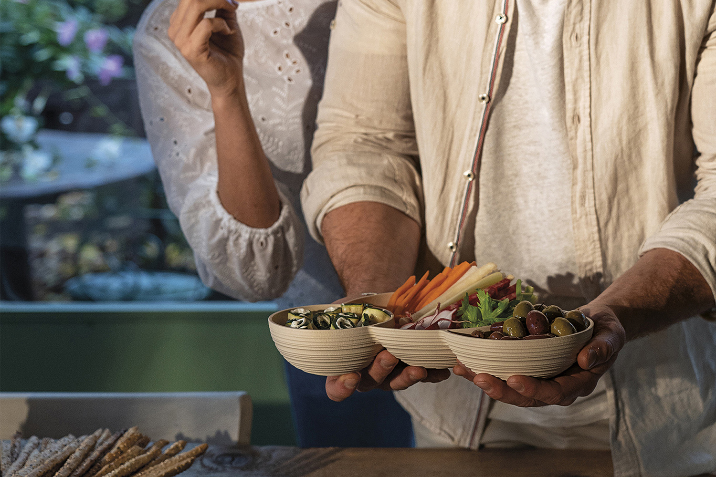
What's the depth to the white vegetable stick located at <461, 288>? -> Roughly 36.9 in
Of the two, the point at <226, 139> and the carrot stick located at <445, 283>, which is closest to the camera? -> The carrot stick located at <445, 283>
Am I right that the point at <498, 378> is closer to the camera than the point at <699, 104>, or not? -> Yes
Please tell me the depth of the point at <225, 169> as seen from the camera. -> Roughly 48.9 in
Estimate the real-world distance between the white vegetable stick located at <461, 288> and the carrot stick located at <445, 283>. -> Roughly 1.2 in
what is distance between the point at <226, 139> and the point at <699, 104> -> Roughly 23.9 in
